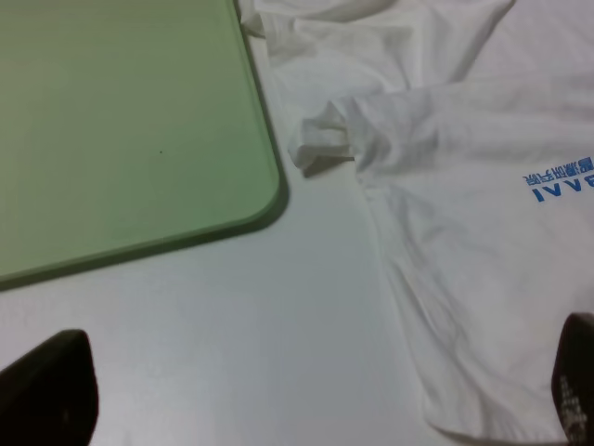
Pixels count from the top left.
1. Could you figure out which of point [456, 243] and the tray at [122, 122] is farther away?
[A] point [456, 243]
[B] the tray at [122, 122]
[B]
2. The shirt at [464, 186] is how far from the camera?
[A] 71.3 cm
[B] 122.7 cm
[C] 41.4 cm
[C]
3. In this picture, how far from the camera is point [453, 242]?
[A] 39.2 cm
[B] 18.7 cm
[A]
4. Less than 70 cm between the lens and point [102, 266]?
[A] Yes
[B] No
[A]
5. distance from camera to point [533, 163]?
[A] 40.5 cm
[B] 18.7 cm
[A]
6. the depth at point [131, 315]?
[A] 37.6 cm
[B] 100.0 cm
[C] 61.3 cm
[A]
